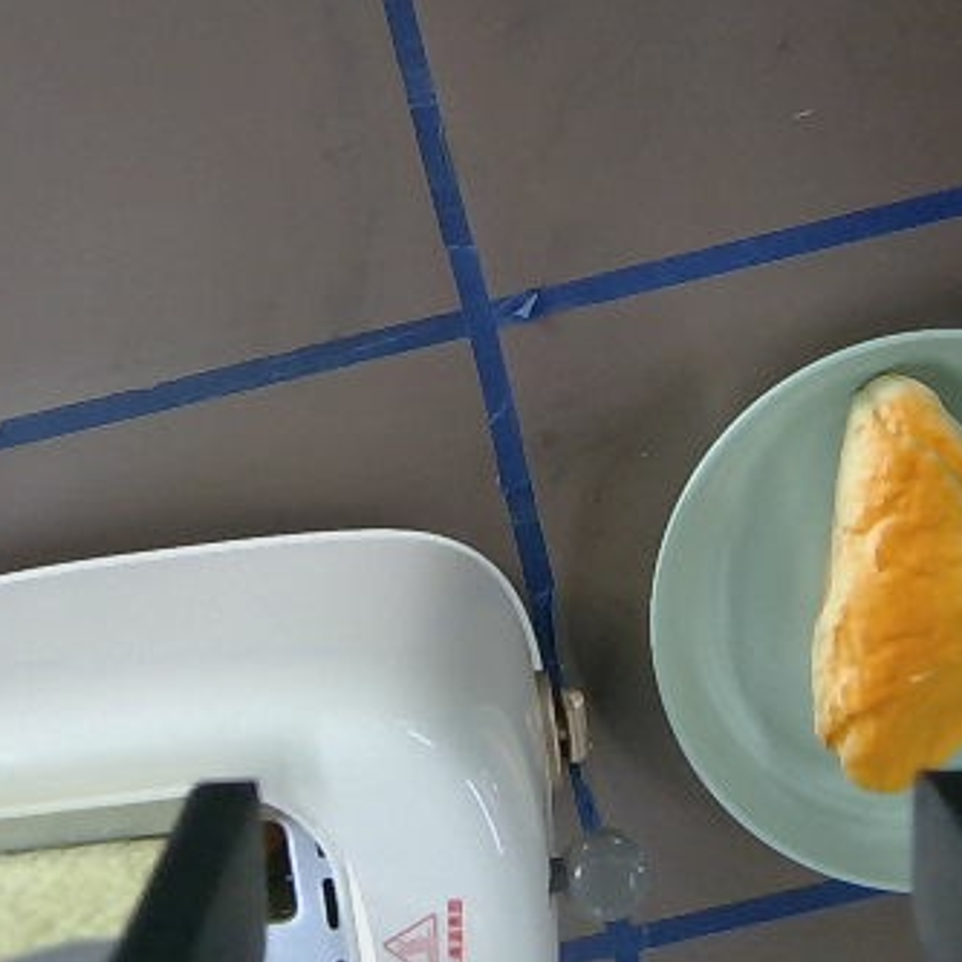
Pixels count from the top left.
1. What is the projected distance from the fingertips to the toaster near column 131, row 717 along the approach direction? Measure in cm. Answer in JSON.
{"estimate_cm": 16.1}
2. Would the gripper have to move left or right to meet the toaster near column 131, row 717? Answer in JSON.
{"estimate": "left"}
